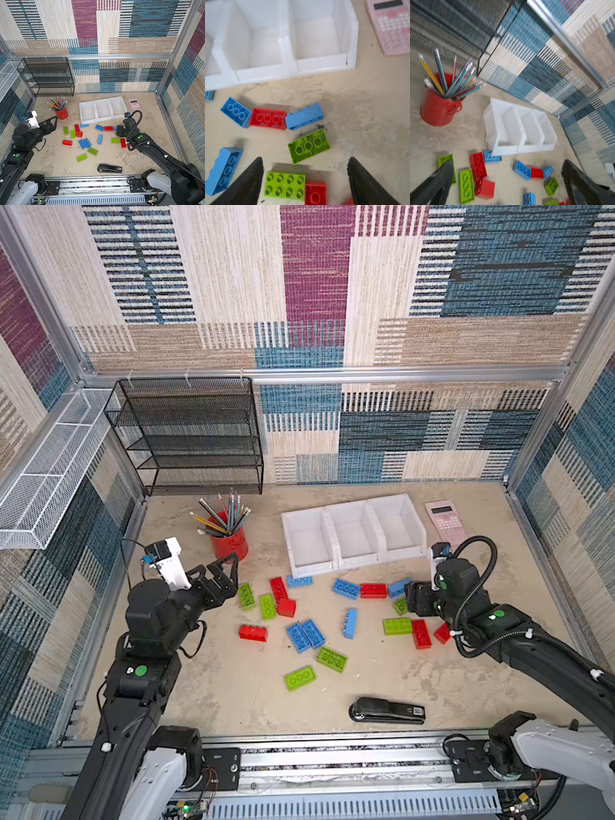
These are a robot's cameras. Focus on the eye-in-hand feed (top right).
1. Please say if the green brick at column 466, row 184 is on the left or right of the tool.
Left
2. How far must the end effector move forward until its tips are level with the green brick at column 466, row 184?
Approximately 4.2 inches
